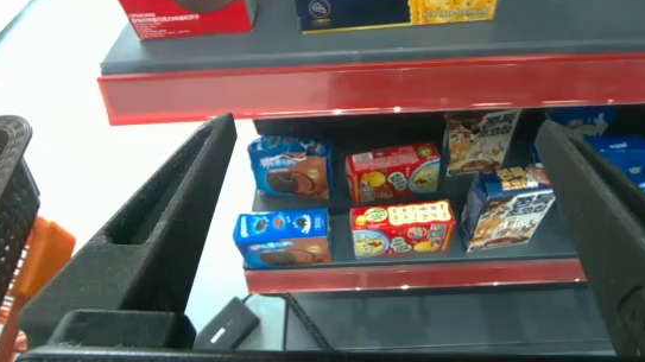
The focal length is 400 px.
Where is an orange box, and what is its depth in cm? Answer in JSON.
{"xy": [396, 229], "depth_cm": 57.2}
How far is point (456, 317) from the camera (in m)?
0.92
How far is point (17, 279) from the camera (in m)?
0.34
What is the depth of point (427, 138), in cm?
66.4
